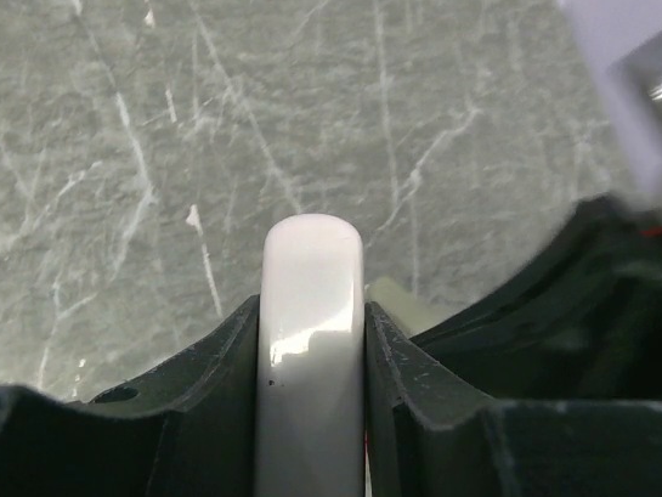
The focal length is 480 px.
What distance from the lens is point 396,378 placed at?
87 millimetres

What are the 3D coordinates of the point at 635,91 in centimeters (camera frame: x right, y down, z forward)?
(9.2, -4.7, 14.2)

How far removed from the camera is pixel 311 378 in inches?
4.61

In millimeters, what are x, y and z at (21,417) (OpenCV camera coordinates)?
(-24, 13, 37)

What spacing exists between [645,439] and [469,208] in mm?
504

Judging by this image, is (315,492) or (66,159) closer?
(315,492)

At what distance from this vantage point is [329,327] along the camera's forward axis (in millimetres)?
120

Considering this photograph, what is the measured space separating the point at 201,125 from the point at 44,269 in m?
0.17

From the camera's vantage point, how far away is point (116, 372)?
33.7cm

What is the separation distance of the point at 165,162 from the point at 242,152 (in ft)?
0.22

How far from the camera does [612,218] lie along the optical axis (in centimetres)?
15.4

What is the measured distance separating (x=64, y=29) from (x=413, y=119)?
1.119 ft

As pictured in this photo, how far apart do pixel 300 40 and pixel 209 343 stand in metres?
0.46

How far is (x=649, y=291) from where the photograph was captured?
12.9 centimetres

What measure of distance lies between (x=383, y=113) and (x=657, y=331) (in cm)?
41.5

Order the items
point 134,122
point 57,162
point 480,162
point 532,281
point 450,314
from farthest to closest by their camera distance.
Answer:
point 480,162, point 450,314, point 134,122, point 57,162, point 532,281

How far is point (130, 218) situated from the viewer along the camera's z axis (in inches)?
14.74

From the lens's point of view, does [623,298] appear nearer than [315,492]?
No

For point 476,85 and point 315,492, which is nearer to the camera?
point 315,492

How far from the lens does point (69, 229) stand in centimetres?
35.5

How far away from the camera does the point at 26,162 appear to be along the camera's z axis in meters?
0.36

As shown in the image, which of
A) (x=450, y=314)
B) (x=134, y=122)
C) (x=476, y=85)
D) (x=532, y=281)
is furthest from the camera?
(x=476, y=85)

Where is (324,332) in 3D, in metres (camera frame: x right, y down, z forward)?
(-0.001, 0.021, 0.120)
